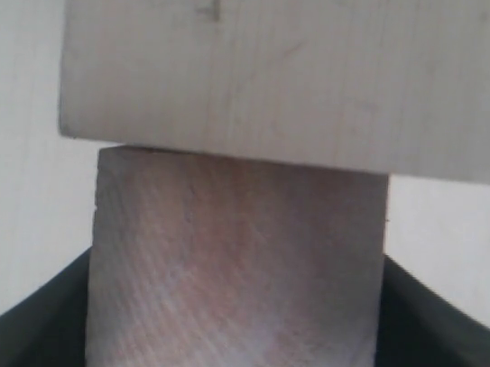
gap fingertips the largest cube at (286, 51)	6.8 cm
